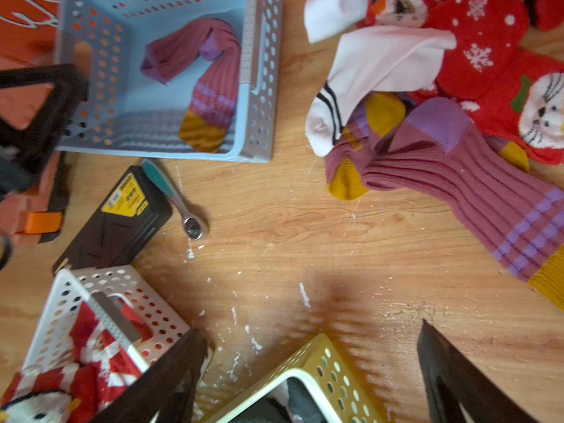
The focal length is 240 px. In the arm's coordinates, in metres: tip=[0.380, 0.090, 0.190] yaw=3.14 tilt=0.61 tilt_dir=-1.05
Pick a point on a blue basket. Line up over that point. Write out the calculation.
Blue basket: pixel (129, 118)
Spot straight below the gripper: (367, 262)
Error right in the image ≈ -0.368 m
Error up in the image ≈ 0.189 m
Image right, in the arm's axes = (cos(yaw), sin(yaw)) = (cos(3.14), sin(3.14)) = (-1.000, 0.002)
Image up, in the arm's axes = (-sin(yaw), cos(yaw)) = (-0.002, -1.000)
Move = error right · image right + error up · image up = -0.368 · (-1.000, 0.002) + 0.189 · (-0.002, -1.000) = (0.368, -0.190) m
Goal = tip + move = (0.380, 0.090) + (0.368, -0.190) = (0.748, -0.100) m
Length of the move = √(0.368² + (-0.190)²) = 0.414 m
Already lined up (within 0.02 m)? 0.414 ≥ 0.02, so no
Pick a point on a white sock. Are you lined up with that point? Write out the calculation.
White sock: pixel (387, 58)
Spot straight below the gripper: (367, 262)
Error right in the image ≈ 0.026 m
Error up in the image ≈ 0.158 m
Image right, in the arm's axes = (cos(yaw), sin(yaw)) = (cos(3.14), sin(3.14)) = (-1.000, 0.002)
Image up, in the arm's axes = (-sin(yaw), cos(yaw)) = (-0.002, -1.000)
Move = error right · image right + error up · image up = 0.026 · (-1.000, 0.002) + 0.158 · (-0.002, -1.000) = (-0.026, -0.158) m
Goal = tip + move = (0.380, 0.090) + (-0.026, -0.158) = (0.354, -0.068) m
Length of the move = √((-0.026)² + (-0.158)²) = 0.160 m
Lined up (within 0.02 m)? 0.160 ≥ 0.02, so no
